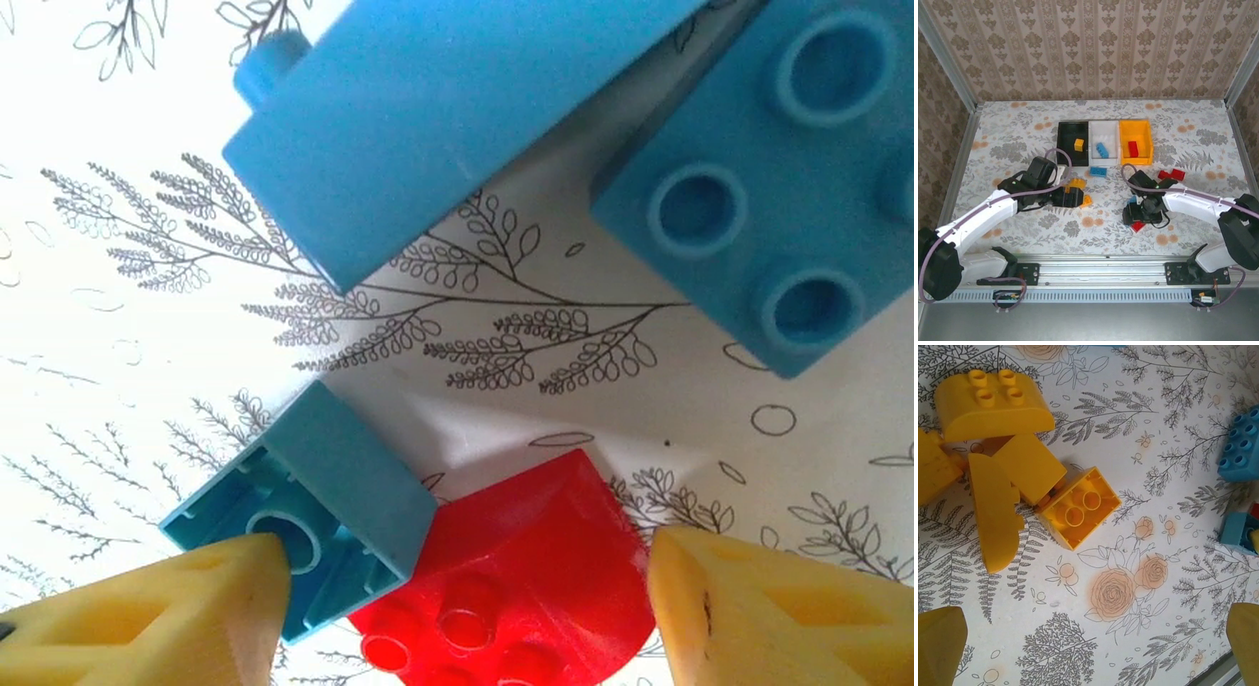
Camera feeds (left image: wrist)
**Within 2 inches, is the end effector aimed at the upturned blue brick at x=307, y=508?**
Yes.

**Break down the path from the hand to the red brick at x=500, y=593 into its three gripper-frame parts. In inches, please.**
right 0.2, down 0.1, back 0.2

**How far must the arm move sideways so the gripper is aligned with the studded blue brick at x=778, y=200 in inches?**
right 1.2

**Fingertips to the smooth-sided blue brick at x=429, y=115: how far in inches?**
2.8

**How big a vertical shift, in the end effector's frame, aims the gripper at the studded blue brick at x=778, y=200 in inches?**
up 2.4

